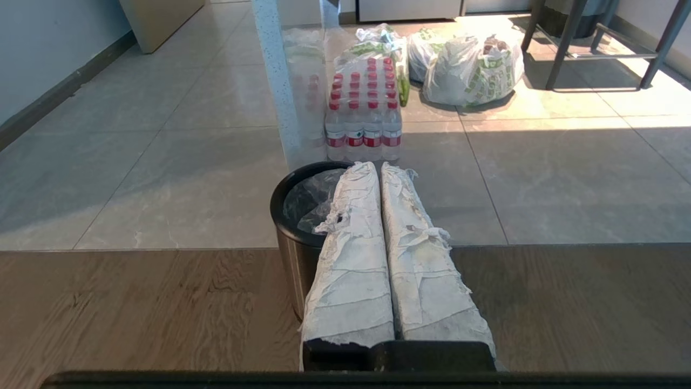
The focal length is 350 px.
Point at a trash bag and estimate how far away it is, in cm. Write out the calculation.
Pixel: (476, 68)
Edge pixels: (427, 73), (523, 67)
Size in the image = √((523 − 427)² + (73 − 67)²) = 96 px
Actual size ≈ 38.2 cm
Distance = focal length × actual size ÷ size in the image = 350 × 38.2 ÷ 96 = 139.3 cm
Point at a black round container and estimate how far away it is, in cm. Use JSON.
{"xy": [300, 243], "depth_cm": 55.7}
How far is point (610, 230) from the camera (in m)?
0.965
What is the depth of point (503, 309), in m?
0.809
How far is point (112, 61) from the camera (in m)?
2.026
